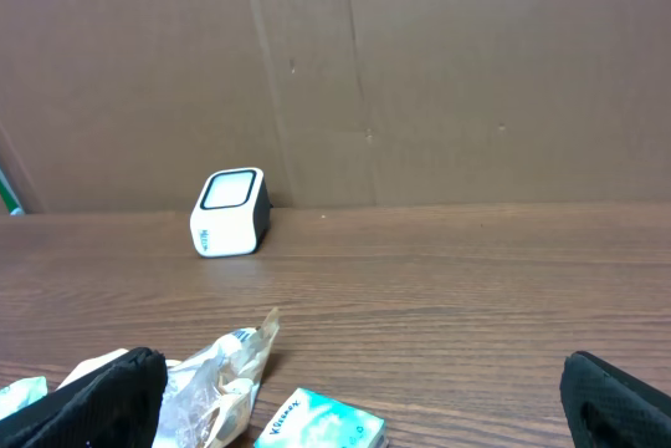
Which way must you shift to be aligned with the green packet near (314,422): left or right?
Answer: left
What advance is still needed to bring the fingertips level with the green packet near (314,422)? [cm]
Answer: 11.4 cm
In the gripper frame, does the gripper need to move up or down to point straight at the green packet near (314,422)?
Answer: down
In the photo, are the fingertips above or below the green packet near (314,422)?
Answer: above
